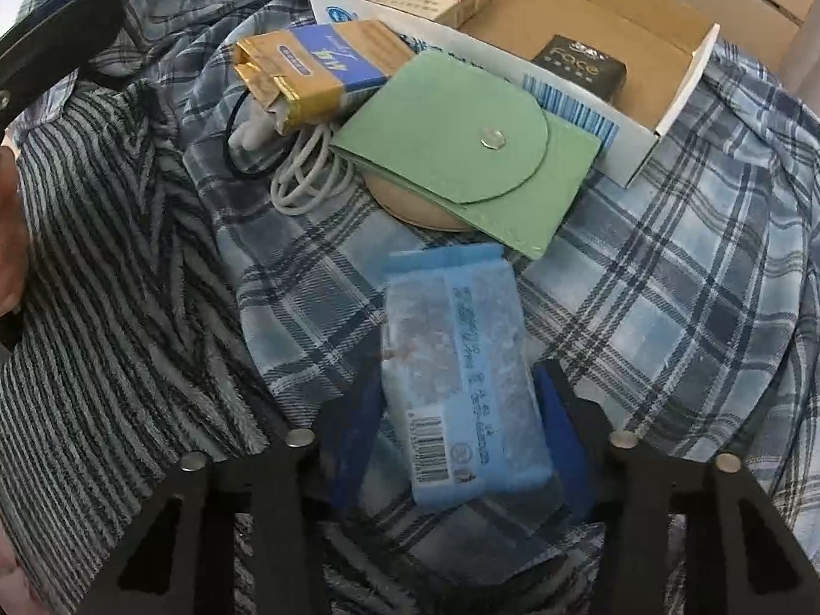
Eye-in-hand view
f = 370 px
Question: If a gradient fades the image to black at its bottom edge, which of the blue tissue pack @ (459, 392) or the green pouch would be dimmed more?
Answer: The blue tissue pack.

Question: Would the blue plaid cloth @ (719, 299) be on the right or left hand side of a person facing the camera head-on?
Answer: Left.

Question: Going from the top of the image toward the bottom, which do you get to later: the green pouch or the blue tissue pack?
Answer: The blue tissue pack.

